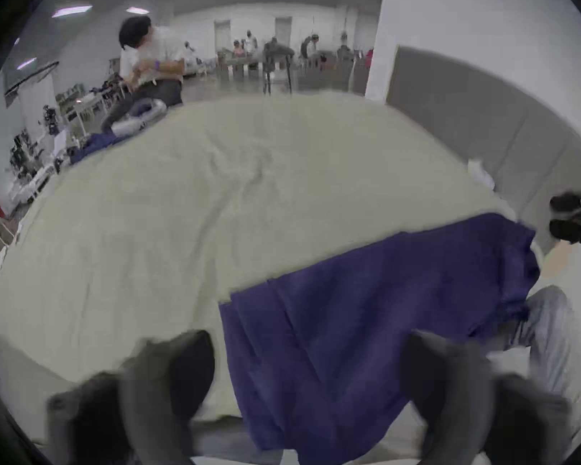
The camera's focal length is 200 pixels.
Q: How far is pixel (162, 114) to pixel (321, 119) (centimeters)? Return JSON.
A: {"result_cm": 73.8}
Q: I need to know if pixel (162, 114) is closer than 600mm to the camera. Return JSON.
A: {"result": false}
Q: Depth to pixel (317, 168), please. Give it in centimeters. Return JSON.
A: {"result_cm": 43.1}
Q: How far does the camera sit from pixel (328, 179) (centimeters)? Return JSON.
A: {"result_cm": 40.6}
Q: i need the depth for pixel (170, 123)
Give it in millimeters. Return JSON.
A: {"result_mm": 678}
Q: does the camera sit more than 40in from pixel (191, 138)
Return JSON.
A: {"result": false}
